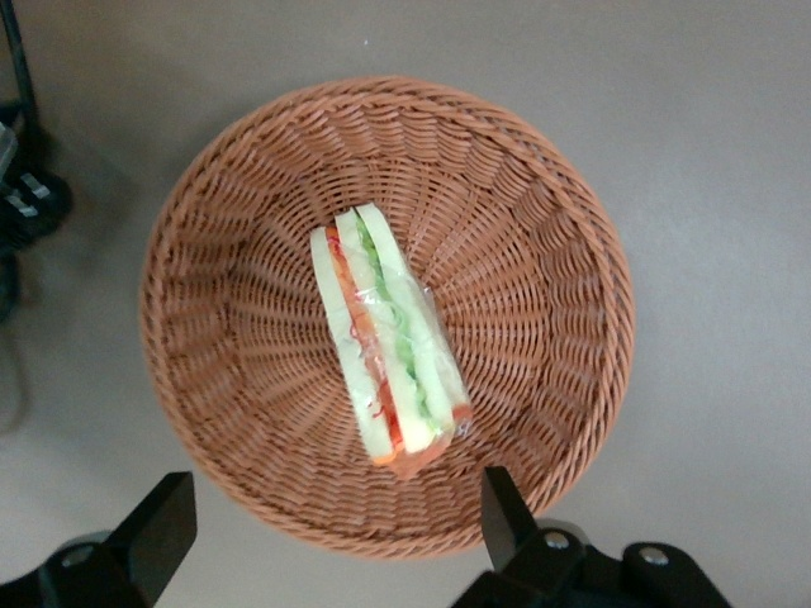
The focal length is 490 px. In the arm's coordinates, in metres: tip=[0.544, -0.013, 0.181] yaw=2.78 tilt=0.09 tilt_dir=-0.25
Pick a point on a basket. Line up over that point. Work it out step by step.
Basket: at (499, 227)
Spot straight below the gripper: (393, 405)
Gap right in the image: about 0.055 m
Gap up in the image: about 0.076 m
Image right, in the arm's axes = (cos(yaw), sin(yaw)) = (cos(2.78), sin(2.78)) = (-0.935, 0.354)
Image up, in the arm's axes = (-sin(yaw), cos(yaw)) = (-0.354, -0.935)
Move = gap right * image right + gap up * image up = 0.055 * (-0.935, 0.354) + 0.076 * (-0.354, -0.935) = (-0.078, -0.052) m
Target = tip + move = (0.544, -0.013) + (-0.078, -0.052) = (0.466, -0.065) m
Length of the move = sqrt((-0.078)^2 + (-0.052)^2) = 0.094 m
Lined up to begin with (within 0.02 m)? 0.094 >= 0.02, so no
